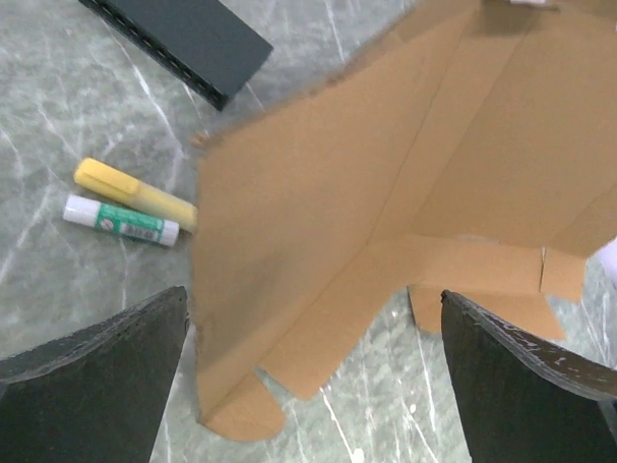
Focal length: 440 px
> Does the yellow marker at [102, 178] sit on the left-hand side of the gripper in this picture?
Yes.
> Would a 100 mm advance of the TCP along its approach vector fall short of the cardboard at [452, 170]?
Yes.
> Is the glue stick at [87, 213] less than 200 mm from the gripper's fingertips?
No.
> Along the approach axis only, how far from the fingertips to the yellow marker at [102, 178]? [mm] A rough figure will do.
170 mm.
